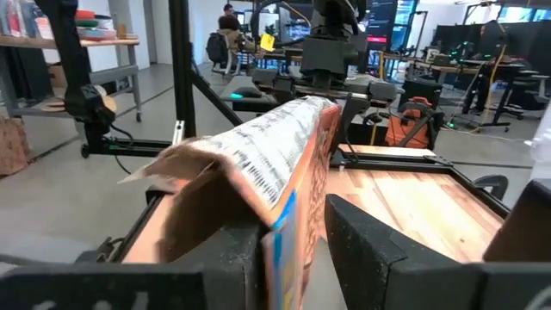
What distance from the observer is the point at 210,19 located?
16.467 feet

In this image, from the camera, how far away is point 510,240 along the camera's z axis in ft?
1.397

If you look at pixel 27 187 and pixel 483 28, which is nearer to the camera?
pixel 27 187

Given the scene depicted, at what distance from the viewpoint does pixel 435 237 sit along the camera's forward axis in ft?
1.707

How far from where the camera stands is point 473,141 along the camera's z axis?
133.68 inches

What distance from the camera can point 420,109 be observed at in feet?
9.643

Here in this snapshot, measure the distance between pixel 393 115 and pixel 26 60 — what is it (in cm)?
366.1

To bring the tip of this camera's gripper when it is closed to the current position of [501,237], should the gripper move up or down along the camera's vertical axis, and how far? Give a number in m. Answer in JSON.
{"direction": "down", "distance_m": 0.110}

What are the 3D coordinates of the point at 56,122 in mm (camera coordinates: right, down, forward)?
(-2465, -389, 3152)

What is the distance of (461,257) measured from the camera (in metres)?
0.475

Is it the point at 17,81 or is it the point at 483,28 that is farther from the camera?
the point at 483,28

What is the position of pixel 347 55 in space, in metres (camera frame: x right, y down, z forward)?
(0.084, -0.114, 0.314)

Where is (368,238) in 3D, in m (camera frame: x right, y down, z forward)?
(0.024, 0.021, 0.071)

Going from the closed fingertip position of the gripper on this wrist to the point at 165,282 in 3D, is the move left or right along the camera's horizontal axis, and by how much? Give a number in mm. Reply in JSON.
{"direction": "left", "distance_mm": 24}

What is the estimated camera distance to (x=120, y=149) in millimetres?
739

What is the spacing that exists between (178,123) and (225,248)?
2.230 feet

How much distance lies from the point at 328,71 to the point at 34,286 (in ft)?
1.133

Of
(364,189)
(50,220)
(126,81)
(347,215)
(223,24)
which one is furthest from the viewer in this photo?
(223,24)

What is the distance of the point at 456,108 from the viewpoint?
3.943 meters

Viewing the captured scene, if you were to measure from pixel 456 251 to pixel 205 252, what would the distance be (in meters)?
0.563

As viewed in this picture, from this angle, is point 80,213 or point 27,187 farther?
point 27,187

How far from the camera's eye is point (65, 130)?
9.745 ft

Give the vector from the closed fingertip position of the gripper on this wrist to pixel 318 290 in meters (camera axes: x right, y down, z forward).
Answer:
(0.052, 0.166, 0.275)

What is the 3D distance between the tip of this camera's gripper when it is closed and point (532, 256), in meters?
0.466

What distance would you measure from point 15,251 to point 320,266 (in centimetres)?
79.3

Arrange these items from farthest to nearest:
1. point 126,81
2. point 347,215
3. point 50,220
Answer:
point 126,81 → point 50,220 → point 347,215

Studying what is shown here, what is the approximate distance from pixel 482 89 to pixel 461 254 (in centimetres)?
435.6
